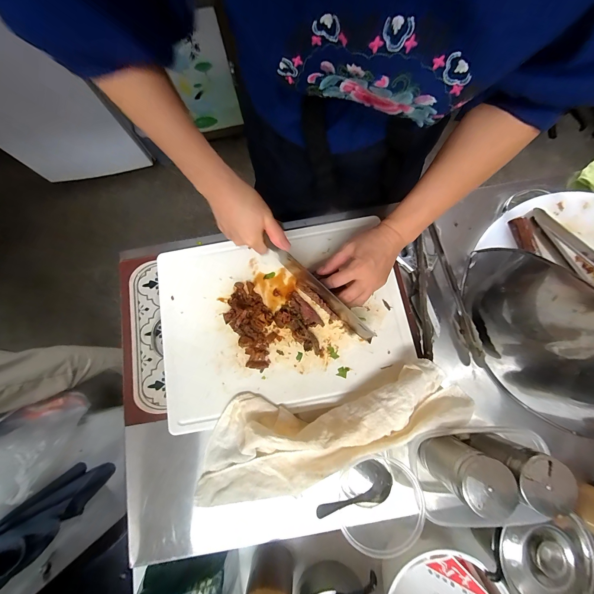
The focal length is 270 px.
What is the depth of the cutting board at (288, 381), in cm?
44.2
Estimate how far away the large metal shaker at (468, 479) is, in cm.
34.6
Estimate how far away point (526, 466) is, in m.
0.320
